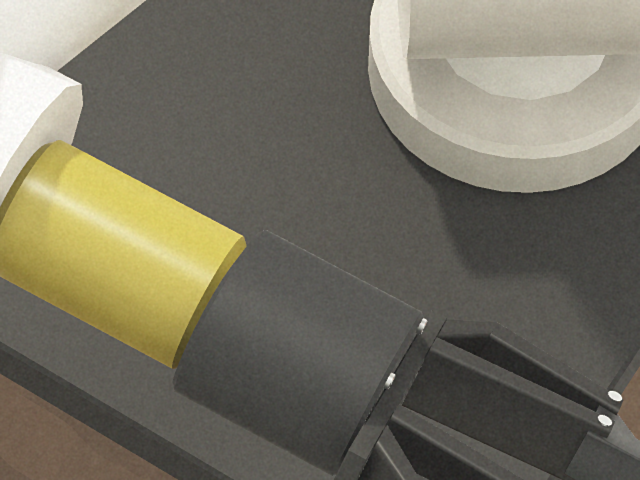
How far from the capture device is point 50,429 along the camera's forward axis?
2065 mm

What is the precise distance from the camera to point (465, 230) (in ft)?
3.51

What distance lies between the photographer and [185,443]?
1015mm

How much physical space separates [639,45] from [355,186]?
14.6 centimetres

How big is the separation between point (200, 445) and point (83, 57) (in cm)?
20.6

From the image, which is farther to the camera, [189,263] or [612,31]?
[612,31]

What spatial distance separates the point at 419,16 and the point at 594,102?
0.11 meters

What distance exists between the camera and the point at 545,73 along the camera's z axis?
3.445 feet

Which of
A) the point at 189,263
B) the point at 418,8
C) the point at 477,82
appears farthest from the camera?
the point at 477,82

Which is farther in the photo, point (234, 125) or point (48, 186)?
point (234, 125)

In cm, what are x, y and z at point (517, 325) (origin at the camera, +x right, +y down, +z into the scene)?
(8.5, 3.7, 104.6)

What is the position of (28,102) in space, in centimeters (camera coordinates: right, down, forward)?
(-8.4, -4.0, 70.3)

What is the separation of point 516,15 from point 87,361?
23.2cm

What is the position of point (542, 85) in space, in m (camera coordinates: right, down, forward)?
(0.096, -0.067, 1.057)

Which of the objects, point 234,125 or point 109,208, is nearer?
point 109,208

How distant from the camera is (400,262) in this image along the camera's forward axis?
1062 mm

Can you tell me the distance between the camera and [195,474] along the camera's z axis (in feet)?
3.35

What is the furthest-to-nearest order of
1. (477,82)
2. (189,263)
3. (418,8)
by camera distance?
1. (477,82)
2. (418,8)
3. (189,263)

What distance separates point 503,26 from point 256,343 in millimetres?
340

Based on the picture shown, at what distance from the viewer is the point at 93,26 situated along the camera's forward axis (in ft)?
2.42

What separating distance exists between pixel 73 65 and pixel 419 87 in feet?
0.54

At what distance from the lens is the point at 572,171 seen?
1.07m

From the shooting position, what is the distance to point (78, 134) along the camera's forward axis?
109.5 centimetres
